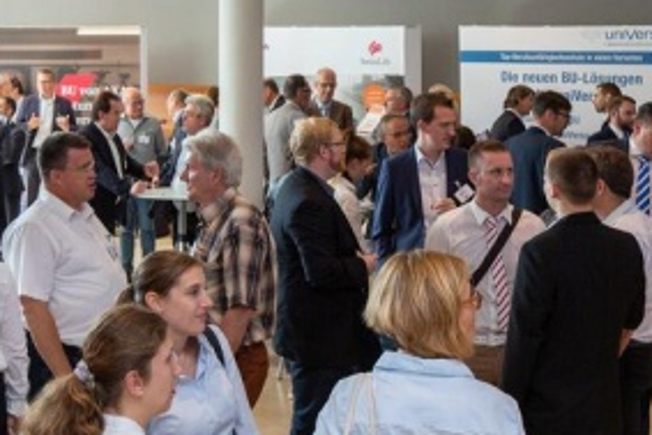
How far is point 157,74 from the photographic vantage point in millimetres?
16133

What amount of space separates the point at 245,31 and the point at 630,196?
495 cm

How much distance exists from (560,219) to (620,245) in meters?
0.18

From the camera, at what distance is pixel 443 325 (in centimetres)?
279

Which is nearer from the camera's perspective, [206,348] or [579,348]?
[206,348]

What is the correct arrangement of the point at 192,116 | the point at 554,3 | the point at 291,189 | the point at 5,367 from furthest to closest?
the point at 554,3, the point at 192,116, the point at 291,189, the point at 5,367

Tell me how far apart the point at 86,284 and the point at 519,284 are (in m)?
1.27

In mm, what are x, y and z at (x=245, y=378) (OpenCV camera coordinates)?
(-251, 500, 4565)

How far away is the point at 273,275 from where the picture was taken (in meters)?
4.47

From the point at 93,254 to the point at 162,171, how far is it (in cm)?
696

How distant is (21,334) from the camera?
4187mm

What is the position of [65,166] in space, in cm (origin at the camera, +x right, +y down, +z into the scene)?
(-78, -15, 436)

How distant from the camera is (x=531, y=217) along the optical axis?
5.14 metres

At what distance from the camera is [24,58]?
1519 centimetres

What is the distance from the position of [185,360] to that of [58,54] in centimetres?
1242

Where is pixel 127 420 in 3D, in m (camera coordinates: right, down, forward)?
(-0.35, 0.36, 2.58)

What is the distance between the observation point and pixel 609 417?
4.22 m

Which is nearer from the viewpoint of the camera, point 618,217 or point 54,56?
point 618,217

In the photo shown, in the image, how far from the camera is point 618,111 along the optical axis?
28.6 feet

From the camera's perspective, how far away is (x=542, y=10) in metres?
13.8

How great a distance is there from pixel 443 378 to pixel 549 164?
1619mm

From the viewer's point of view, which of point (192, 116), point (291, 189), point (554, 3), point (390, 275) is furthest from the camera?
point (554, 3)

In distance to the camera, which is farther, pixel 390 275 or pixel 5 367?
pixel 5 367
